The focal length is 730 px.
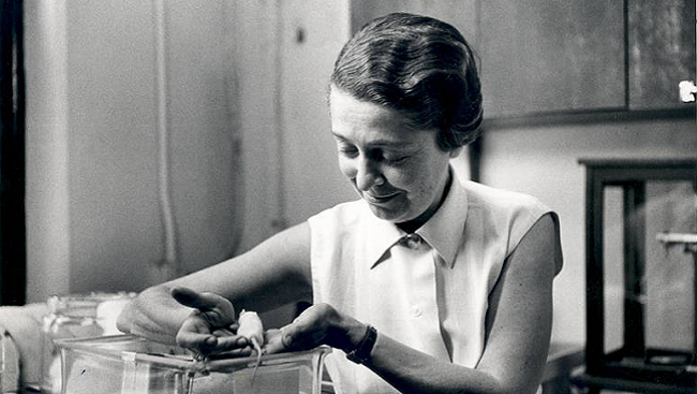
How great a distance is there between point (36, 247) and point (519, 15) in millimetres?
960

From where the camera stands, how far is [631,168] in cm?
135

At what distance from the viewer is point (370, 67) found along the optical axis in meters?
0.83

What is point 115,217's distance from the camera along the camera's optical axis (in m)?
1.35

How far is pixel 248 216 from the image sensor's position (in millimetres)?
1431

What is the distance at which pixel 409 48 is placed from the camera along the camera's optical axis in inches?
32.6

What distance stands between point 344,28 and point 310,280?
0.51 meters

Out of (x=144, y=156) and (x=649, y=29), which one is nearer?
(x=649, y=29)

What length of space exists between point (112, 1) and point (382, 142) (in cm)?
70

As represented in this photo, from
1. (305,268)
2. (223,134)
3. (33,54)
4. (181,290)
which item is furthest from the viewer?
(223,134)

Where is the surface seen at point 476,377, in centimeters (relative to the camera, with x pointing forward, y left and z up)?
(83, -14, -20)

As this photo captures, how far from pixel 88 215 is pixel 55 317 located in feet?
0.65

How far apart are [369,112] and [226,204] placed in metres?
0.68

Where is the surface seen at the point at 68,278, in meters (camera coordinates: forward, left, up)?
(1.23, 0.47, -0.14)

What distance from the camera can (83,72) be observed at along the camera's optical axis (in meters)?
1.32

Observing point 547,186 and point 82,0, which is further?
point 547,186

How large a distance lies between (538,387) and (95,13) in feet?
3.08

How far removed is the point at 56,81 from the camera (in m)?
1.27

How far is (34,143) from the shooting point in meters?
1.22

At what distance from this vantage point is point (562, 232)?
1.66m

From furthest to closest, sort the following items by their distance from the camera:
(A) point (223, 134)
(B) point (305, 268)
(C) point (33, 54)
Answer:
(A) point (223, 134) → (C) point (33, 54) → (B) point (305, 268)

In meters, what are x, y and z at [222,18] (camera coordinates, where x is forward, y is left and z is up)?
(1.37, 0.24, 0.33)
